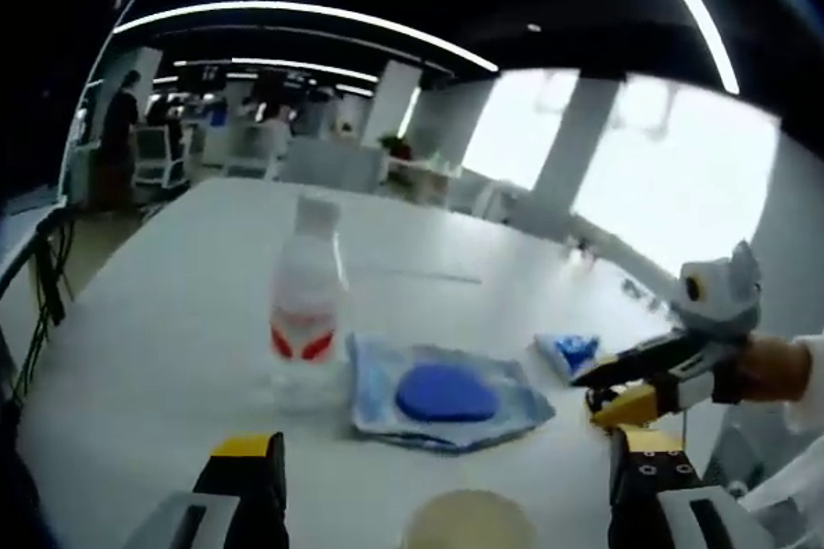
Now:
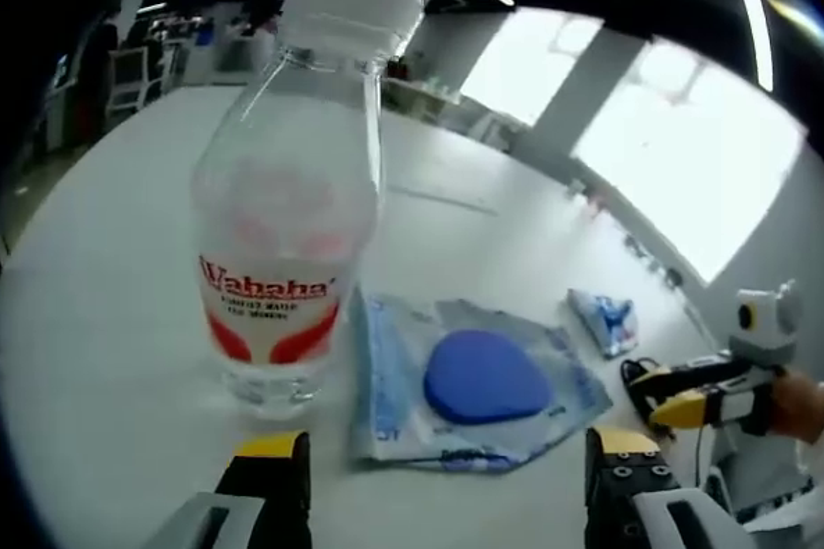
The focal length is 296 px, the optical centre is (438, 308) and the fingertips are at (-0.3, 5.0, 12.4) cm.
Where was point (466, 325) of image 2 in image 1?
[428, 361]
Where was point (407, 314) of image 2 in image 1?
[387, 354]
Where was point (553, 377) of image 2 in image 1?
[502, 395]
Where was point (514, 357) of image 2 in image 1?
[467, 382]
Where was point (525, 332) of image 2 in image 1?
[479, 365]
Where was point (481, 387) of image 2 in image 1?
[439, 399]
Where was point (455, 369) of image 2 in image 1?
[419, 388]
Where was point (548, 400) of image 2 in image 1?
[496, 410]
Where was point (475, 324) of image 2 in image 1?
[436, 360]
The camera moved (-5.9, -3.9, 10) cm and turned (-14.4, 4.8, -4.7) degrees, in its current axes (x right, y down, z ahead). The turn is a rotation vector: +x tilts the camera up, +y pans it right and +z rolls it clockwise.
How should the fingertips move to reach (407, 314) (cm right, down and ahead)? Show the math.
Same point in image 1: (387, 354)
Lens distortion: small
Corrected for the turn = (387, 354) rotated by (14.4, -4.8, 4.7) degrees = (361, 274)
Shift in x = 361 - 407 = -46 px
Pixels from centre = 361 - 438 = -77 px
Depth = (focal length * move right - pixels from centre * move ahead) / shift = (296 * (-5.9) - (-77) * 10) / (-46) = (-1746.4 - (-770)) / (-46) = -976.4 / (-46) = 21.2 cm
Right of the camera = (x - centre x) * depth / focal length = (407 - 438) * 21.2 / 296 = -2.2 cm
Down from the camera = (y - centre y) * depth / focal length = (314 - 308) * 21.2 / 296 = 0.4 cm
Offset = (right, down, depth) - fingertips = (-2.2, 0.4, 21.2) - (-0.3, 5.0, 12.4) = (-1.9, -4.6, 8.8) cm
Between the fingers? no
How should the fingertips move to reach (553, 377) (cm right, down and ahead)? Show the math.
Same point in image 1: (502, 395)
Lens distortion: too large to triangulate
Depth by eye ~ 24.2 cm
Right of the camera ~ 10.2 cm
Down from the camera ~ 6.1 cm
Offset = (right, down, depth) - fingertips = (10.2, 6.1, 24.2) - (-0.3, 5.0, 12.4) = (10.5, 1.1, 11.8) cm
Between the fingers? no
